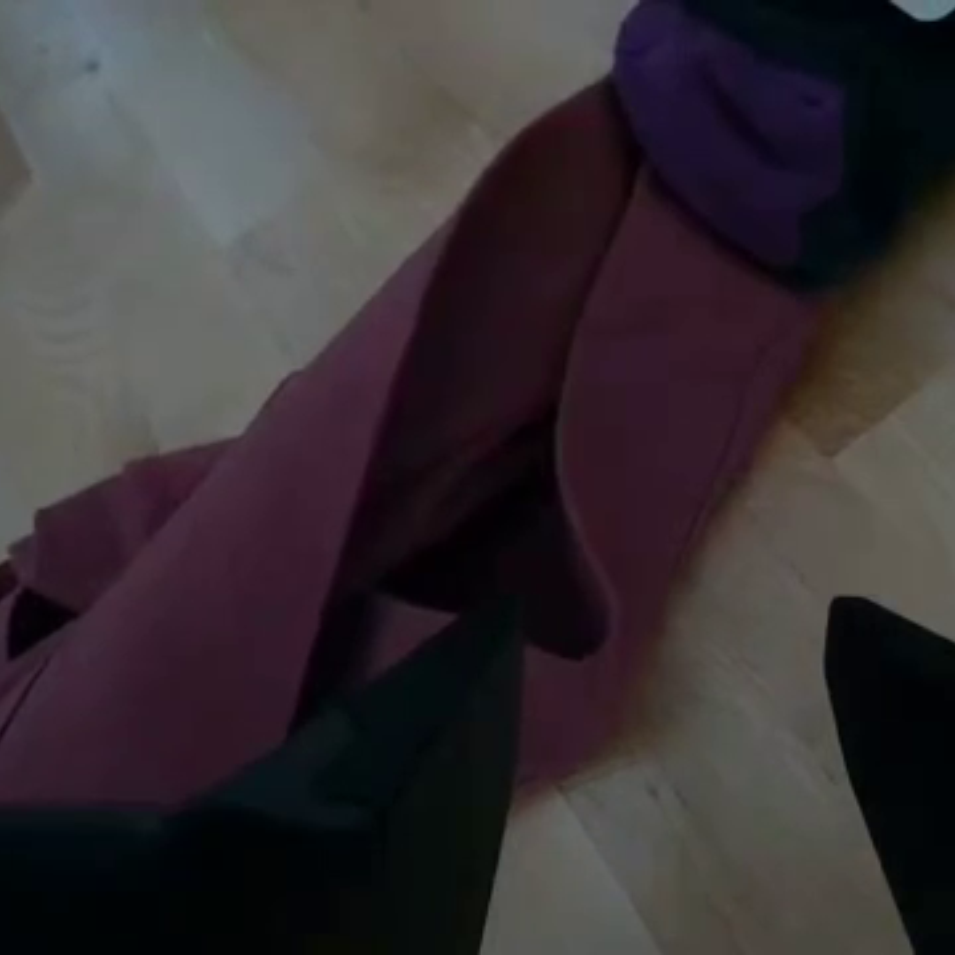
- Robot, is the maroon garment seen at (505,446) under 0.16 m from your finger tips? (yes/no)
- yes
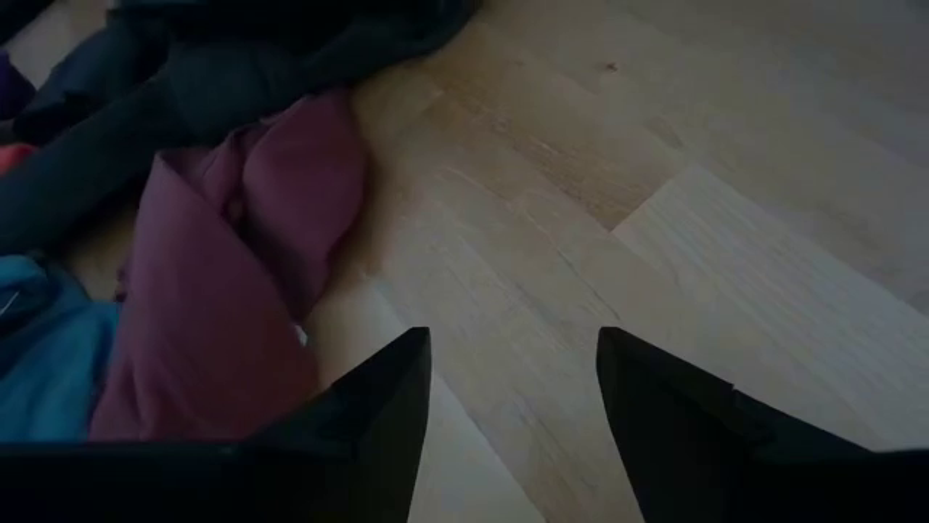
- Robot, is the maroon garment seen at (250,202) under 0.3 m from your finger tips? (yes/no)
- yes
